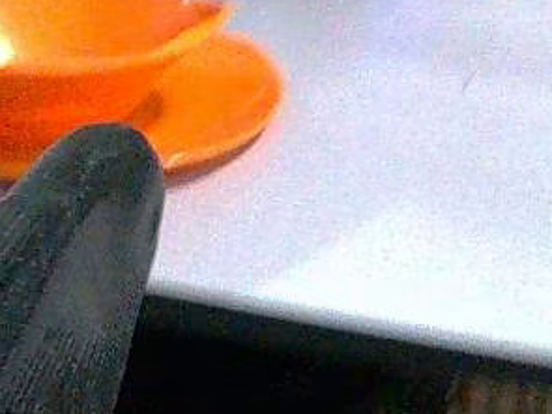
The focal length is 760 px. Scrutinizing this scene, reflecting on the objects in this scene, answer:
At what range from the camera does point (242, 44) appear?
0.463 m

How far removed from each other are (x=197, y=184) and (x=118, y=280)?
25.5cm

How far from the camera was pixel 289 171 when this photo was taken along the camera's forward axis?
1.153 feet

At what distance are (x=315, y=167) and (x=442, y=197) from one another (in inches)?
2.47

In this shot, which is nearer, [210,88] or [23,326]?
[23,326]

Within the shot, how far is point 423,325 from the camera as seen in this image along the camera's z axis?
9.75 inches

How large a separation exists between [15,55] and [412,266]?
10.86 inches

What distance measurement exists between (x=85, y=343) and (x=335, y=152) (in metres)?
0.299

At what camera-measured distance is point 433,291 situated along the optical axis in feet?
0.867

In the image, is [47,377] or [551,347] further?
[551,347]

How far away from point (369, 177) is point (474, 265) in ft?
0.268

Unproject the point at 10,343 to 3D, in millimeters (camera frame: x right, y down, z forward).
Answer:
(-21, 11, 64)

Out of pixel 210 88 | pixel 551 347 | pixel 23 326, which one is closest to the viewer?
pixel 23 326

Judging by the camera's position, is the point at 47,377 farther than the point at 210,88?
No

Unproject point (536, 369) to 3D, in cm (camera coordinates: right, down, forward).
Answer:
(7.9, 4.9, 23.1)

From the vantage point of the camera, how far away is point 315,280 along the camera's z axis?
0.274 meters

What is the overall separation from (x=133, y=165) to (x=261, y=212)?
8.91 inches

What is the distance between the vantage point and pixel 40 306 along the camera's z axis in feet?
0.222

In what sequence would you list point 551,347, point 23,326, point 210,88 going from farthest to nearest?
point 210,88 → point 551,347 → point 23,326

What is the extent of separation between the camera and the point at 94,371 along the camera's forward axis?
8.1 centimetres

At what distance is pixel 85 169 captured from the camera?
0.083 meters

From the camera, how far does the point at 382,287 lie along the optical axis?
268 millimetres

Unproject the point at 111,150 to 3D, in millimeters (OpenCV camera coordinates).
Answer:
(-19, -7, 90)
